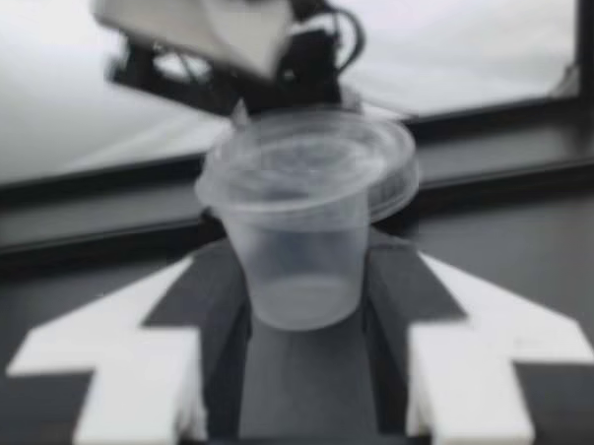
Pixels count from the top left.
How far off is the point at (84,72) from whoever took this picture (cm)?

83.1

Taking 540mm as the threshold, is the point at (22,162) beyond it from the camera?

yes

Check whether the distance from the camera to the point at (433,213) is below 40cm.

no

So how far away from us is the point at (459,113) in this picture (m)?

0.694

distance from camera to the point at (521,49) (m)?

0.786

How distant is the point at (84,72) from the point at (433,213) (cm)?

53.4

